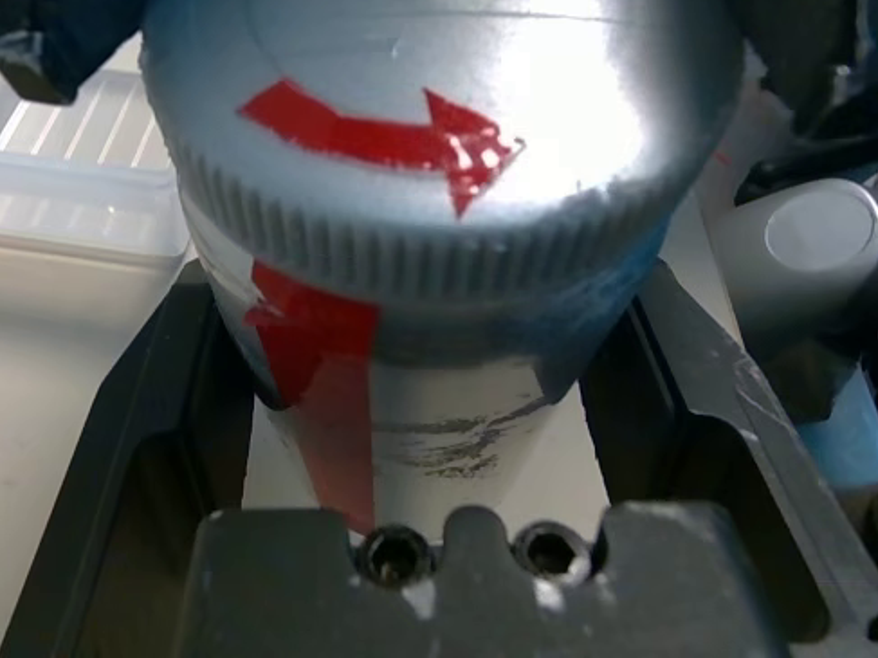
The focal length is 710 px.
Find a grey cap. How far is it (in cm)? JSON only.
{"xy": [442, 54], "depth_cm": 6.1}
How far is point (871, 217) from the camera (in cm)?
34.8
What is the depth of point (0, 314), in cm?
23.2
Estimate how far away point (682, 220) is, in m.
0.275
